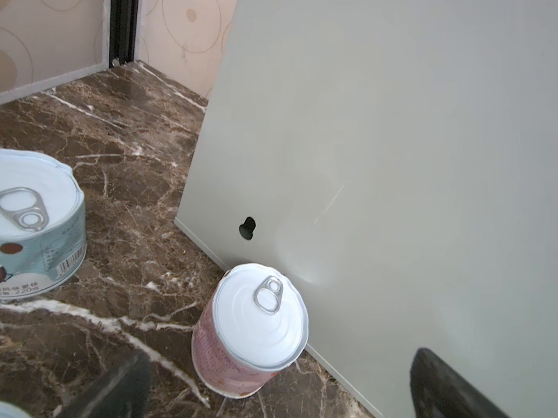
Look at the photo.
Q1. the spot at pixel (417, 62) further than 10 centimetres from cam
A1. Yes

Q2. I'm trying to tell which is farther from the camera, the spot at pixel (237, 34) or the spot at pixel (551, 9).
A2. spot at pixel (237, 34)

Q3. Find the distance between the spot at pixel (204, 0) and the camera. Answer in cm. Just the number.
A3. 44.4

